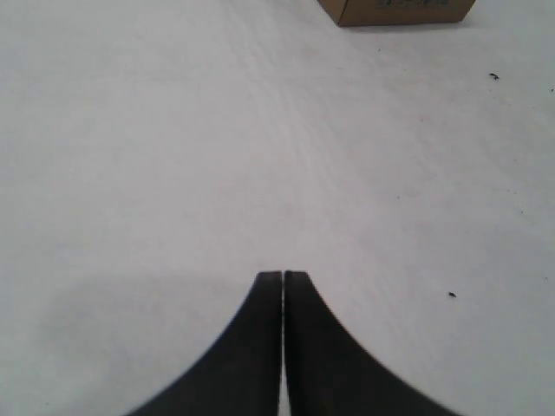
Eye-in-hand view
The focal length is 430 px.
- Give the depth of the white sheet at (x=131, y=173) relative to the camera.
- 23.1 cm
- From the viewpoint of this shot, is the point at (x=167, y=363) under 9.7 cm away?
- No
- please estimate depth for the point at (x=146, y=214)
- 21.7 cm
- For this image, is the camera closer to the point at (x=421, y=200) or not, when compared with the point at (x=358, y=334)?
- No
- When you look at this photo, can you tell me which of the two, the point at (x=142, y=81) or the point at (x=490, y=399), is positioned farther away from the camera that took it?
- The point at (x=142, y=81)
